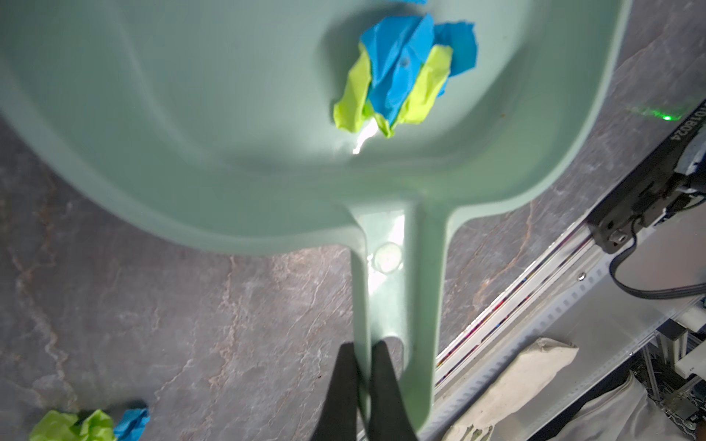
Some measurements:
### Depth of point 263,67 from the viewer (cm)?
7.3 centimeters

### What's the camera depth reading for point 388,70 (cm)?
6.7 centimeters

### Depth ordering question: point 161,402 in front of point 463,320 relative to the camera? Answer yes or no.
Yes

